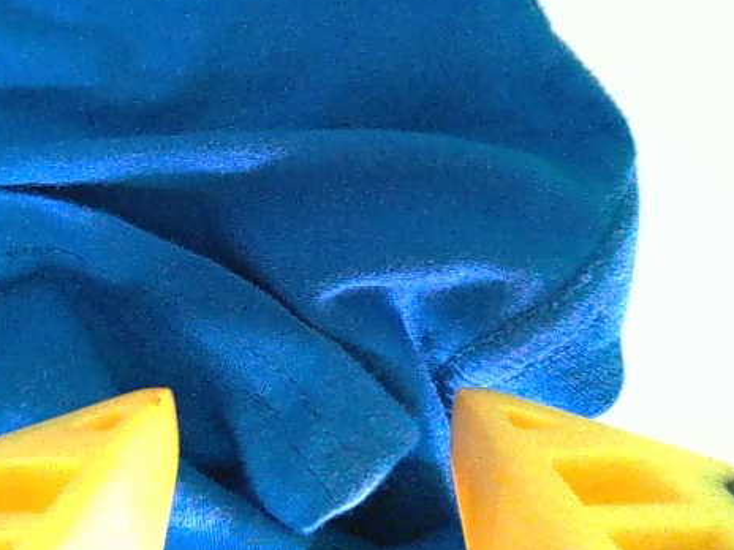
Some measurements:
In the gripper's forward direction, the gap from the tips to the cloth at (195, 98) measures 1.9 inches.
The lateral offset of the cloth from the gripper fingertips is 0.9 inches left.
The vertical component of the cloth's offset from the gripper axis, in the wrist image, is 1.4 inches up.
